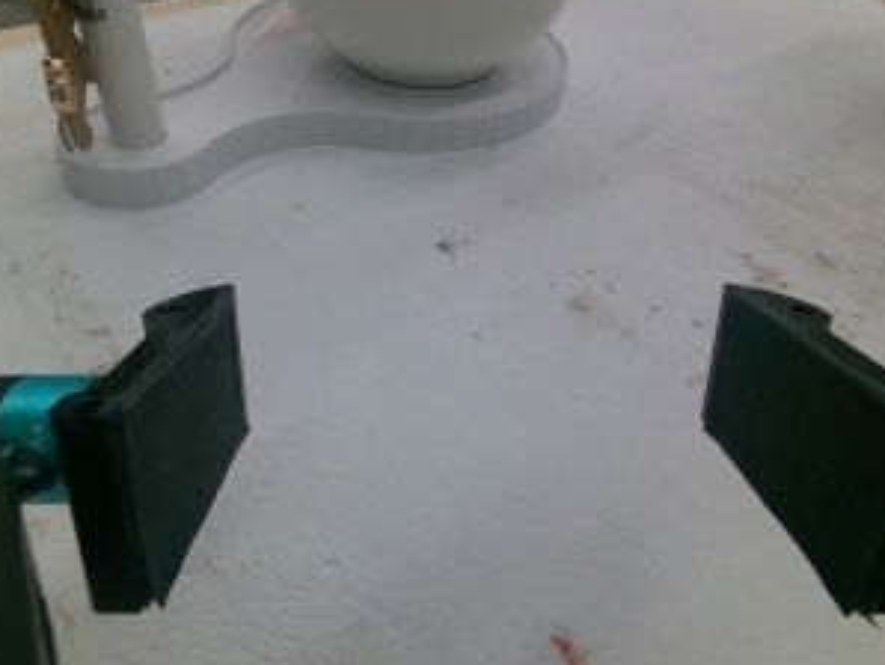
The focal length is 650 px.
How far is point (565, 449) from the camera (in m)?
0.173
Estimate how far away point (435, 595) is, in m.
0.142
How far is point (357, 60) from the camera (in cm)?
27.7
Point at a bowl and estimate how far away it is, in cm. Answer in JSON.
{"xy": [426, 22], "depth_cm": 24.8}
